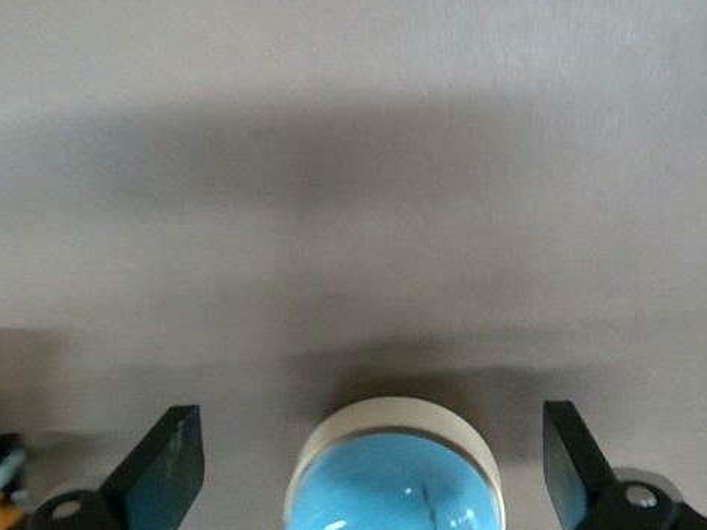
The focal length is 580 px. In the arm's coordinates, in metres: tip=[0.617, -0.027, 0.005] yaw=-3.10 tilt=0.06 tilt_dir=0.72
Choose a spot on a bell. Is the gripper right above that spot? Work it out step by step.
Bell: at (395, 499)
Going straight down, the gripper lands at: (372, 413)
Gap right in the picture ≈ 0.007 m
Gap up in the picture ≈ -0.013 m
Picture right, in the arm's axes = (cos(yaw), sin(yaw)) = (cos(-3.10), sin(-3.10)) = (-0.999, -0.042)
Picture up, in the arm's axes = (-sin(yaw), cos(yaw)) = (0.042, -0.999)
Move = gap right * picture right + gap up * picture up = 0.007 * (-0.999, -0.042) + (-0.013) * (0.042, -0.999) = (-0.008, 0.013) m
Target = tip + move = (0.617, -0.027) + (-0.008, 0.013) = (0.609, -0.014) m
Distance to move = sqrt((-0.008)^2 + 0.013^2) = 0.015 m
Lined up (within 0.02 m)? 0.015 < 0.02, so yes
